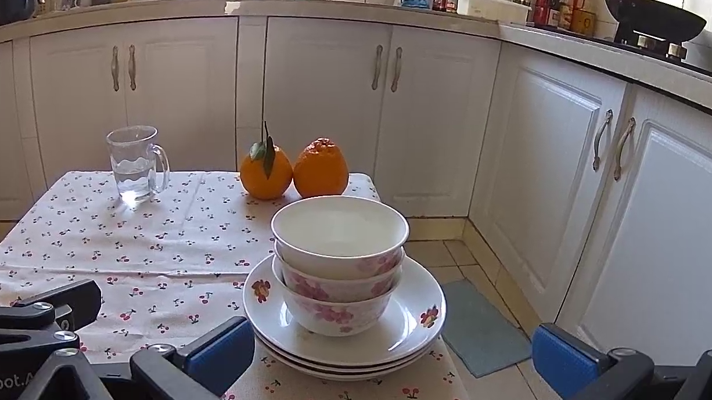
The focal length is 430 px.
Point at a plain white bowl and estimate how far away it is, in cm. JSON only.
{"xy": [340, 237], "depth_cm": 37.5}
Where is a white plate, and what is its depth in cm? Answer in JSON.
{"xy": [398, 334], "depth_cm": 38.0}
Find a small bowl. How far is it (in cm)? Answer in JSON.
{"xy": [330, 319], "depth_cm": 33.4}
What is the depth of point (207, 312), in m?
0.394
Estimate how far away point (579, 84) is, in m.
0.958
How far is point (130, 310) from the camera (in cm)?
37.3
